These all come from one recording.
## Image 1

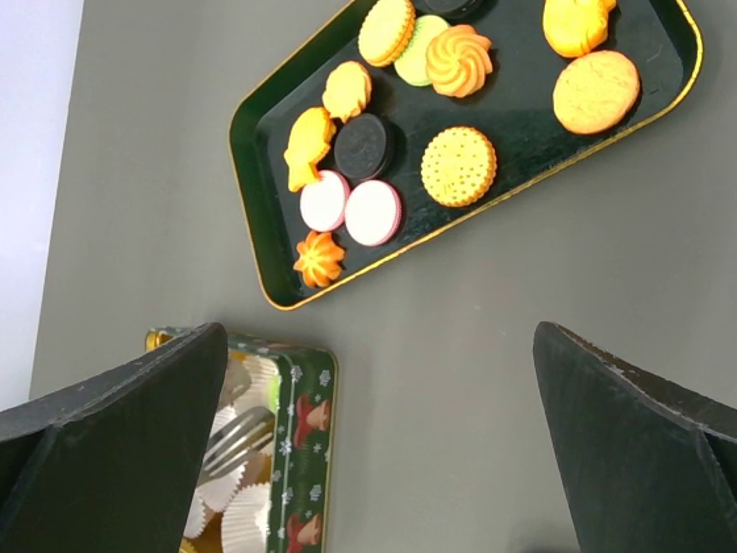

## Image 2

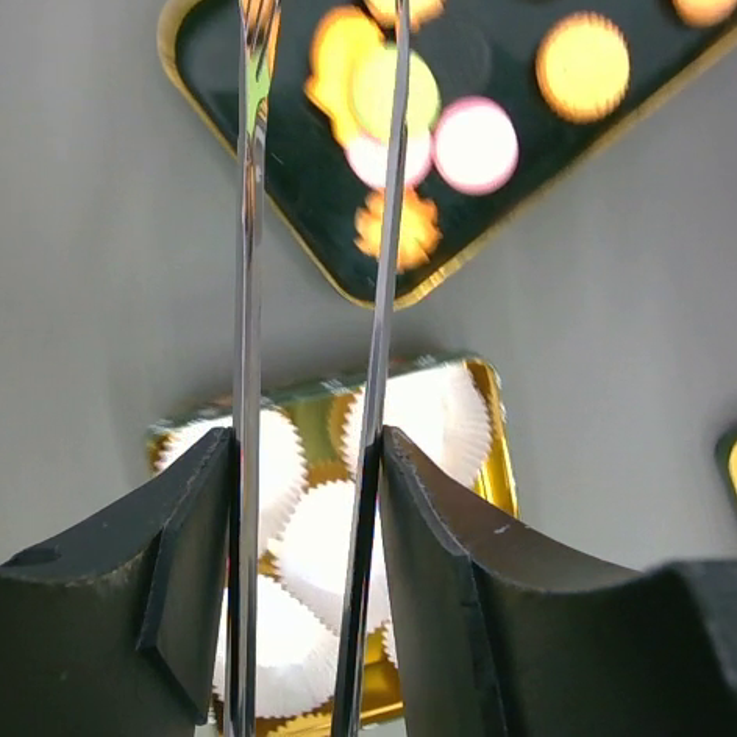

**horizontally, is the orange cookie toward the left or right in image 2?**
right

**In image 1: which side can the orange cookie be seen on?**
right

